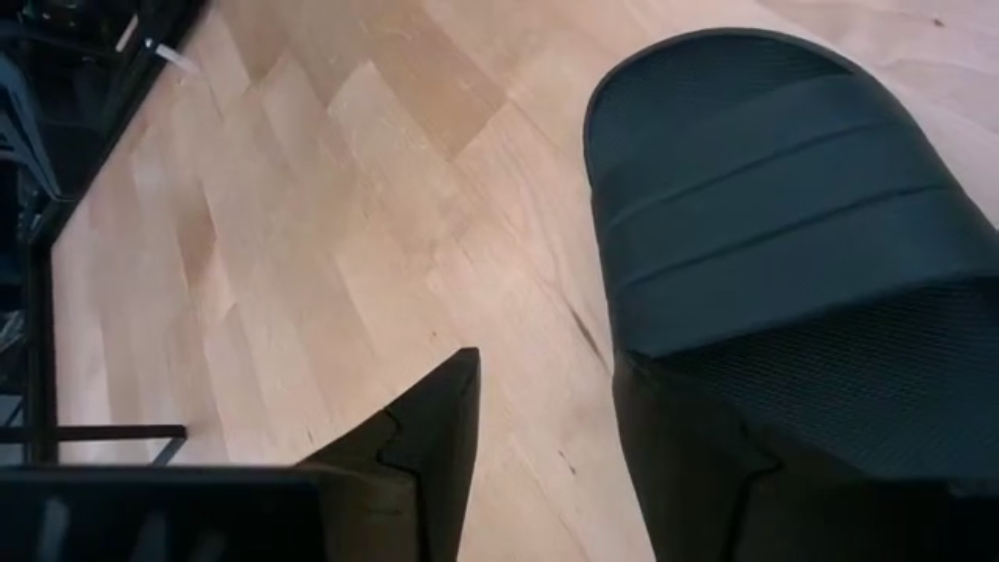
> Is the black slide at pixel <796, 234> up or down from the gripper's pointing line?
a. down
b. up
b
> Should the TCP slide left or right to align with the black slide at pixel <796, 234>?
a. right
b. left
a
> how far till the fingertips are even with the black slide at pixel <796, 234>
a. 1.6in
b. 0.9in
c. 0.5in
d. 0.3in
b
